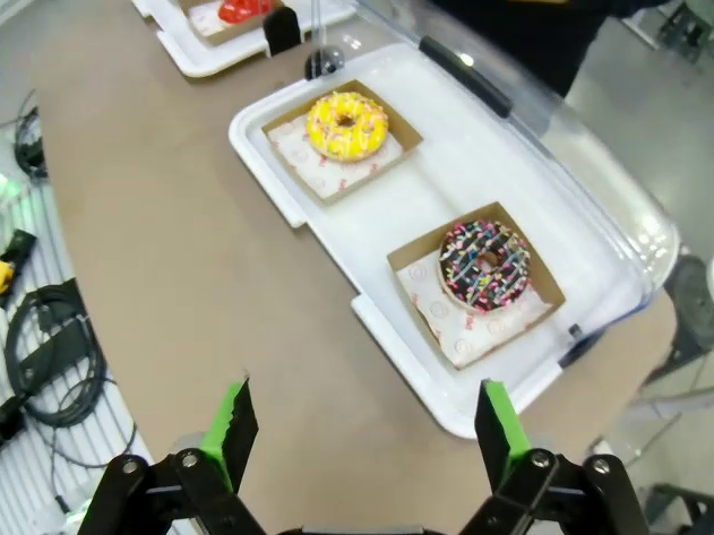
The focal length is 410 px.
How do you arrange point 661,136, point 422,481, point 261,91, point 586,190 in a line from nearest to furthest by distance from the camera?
point 586,190 → point 422,481 → point 261,91 → point 661,136

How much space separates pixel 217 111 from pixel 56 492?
618 mm

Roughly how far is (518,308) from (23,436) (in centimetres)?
74.1

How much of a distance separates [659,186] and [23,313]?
7.842 feet

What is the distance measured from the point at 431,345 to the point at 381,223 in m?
0.141

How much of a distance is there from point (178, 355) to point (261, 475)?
14.7 centimetres

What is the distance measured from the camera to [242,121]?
18.34 inches

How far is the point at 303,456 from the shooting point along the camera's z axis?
0.354 metres

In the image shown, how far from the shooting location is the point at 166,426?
0.359 m

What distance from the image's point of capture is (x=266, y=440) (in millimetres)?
359

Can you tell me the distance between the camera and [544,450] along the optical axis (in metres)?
0.091

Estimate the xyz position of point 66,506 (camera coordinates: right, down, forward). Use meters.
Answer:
(-0.393, 0.318, 0.381)

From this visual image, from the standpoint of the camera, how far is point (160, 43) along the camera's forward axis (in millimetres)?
574

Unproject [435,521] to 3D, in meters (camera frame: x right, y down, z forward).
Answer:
(0.074, 0.239, 0.329)

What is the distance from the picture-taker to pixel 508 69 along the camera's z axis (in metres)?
0.293

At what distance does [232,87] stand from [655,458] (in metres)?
1.656

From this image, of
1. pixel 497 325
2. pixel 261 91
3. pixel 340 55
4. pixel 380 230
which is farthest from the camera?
pixel 261 91

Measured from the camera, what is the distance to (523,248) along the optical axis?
0.393 metres

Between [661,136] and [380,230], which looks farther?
[661,136]

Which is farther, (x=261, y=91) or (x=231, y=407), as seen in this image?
(x=261, y=91)

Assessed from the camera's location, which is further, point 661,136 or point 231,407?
point 661,136

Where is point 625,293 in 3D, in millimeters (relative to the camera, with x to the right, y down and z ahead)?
(305, 28, 397)

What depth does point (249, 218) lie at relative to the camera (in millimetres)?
446
